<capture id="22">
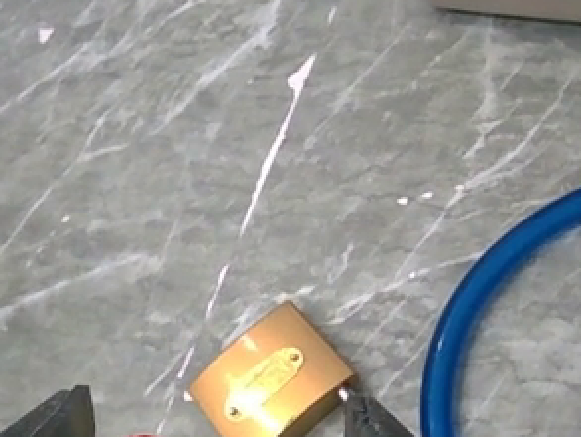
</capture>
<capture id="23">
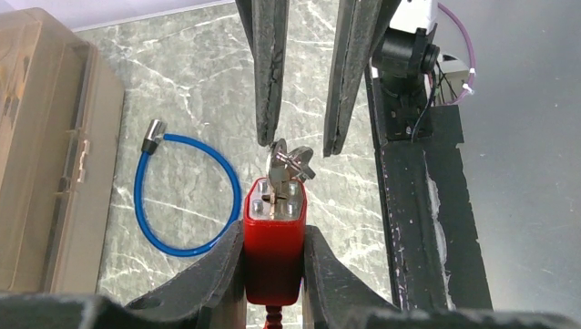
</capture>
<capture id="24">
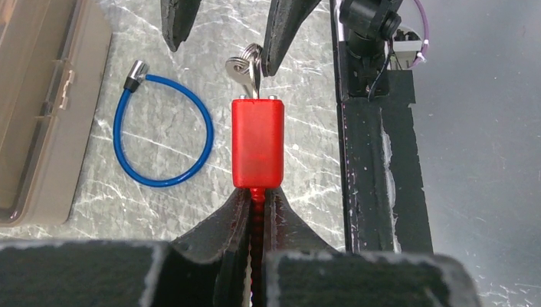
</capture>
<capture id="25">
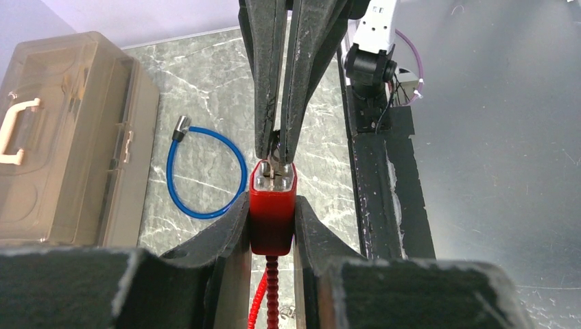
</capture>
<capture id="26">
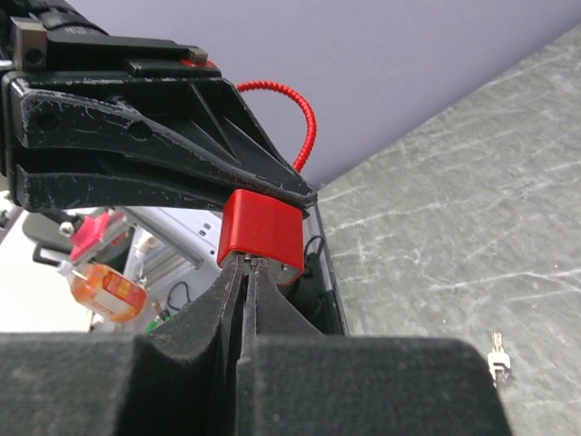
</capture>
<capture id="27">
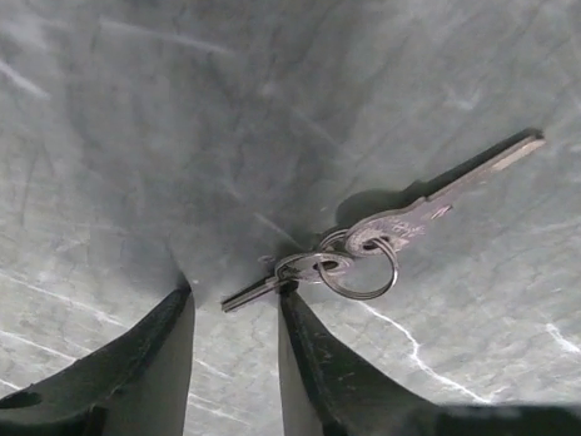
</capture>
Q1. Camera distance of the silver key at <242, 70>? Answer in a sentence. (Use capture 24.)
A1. The silver key at <242, 70> lies at roughly 12.4 centimetres from the camera.

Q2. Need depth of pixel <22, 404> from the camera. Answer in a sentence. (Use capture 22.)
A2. Relative to the camera, pixel <22, 404> sits at a depth of 39.0 centimetres.

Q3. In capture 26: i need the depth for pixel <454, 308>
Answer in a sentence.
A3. Pixel <454, 308> lies at roughly 46.3 centimetres from the camera.

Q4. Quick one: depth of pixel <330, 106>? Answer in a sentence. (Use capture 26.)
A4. Looking through the camera, pixel <330, 106> is about 69.8 centimetres away.

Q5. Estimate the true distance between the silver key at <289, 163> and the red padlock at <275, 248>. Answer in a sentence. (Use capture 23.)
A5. Measured in 3D, the distance from the silver key at <289, 163> to the red padlock at <275, 248> is 2.6 centimetres.

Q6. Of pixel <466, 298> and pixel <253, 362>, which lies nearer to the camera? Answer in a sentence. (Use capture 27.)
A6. Weighing pixel <466, 298> against pixel <253, 362> for camera distance, the nearer is pixel <466, 298>.

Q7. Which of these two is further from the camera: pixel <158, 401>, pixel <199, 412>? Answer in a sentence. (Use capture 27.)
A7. Of pixel <158, 401> and pixel <199, 412>, the more remote from the camera is pixel <199, 412>.

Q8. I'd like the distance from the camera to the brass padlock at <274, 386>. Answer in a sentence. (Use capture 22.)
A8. The brass padlock at <274, 386> sits 33.1 centimetres from the camera.

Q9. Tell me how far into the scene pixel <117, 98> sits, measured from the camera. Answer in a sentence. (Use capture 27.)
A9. The range from the camera to pixel <117, 98> is 9.2 centimetres.

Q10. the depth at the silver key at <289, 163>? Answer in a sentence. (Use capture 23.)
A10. Along the camera's viewing axis, the silver key at <289, 163> is 12.0 centimetres out.

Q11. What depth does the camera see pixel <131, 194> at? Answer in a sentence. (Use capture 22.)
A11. Pixel <131, 194> lies at roughly 42.8 centimetres from the camera.

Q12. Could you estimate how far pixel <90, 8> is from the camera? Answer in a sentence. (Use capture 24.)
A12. Looking through the camera, pixel <90, 8> is about 59.4 centimetres away.

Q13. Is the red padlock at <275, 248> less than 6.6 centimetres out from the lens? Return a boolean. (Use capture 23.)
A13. False

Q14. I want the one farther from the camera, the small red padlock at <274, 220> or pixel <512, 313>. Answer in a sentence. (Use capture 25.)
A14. Between the small red padlock at <274, 220> and pixel <512, 313>, the object deeper in the scene is the small red padlock at <274, 220>.

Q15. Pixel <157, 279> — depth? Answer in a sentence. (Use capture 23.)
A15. The z-distance from the camera to pixel <157, 279> is 60.9 centimetres.

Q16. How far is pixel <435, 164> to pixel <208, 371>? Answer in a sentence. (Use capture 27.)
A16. A straight line from pixel <435, 164> to pixel <208, 371> would be 12.5 centimetres long.

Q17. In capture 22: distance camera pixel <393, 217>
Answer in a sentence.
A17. The camera sees pixel <393, 217> at a depth of 36.9 centimetres.

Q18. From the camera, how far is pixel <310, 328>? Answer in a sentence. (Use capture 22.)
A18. The depth at pixel <310, 328> is 34.1 centimetres.

